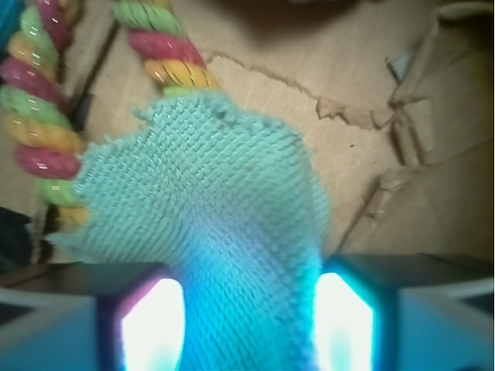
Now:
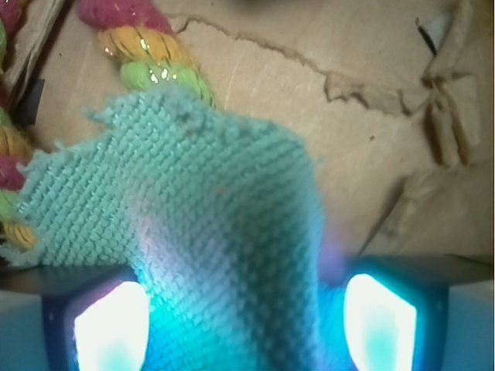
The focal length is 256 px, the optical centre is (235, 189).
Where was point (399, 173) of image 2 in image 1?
[373, 172]
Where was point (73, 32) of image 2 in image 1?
[118, 58]
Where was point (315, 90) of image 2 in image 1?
[310, 110]
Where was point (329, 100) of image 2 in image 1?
[319, 118]
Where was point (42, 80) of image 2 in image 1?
[91, 95]
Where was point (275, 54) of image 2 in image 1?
[280, 83]
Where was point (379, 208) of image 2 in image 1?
[359, 198]
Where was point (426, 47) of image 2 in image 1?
[392, 79]
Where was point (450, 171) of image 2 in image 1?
[413, 169]
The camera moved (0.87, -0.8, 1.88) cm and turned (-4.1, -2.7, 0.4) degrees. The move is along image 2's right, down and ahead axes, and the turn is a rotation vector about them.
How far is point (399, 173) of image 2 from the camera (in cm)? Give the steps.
In image 1: (373, 172)
Lens distortion: too large to triangulate
Depth ~ 6.3 cm
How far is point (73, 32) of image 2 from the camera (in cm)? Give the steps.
In image 1: (118, 58)
Lens distortion: too large to triangulate
Depth ~ 6.8 cm
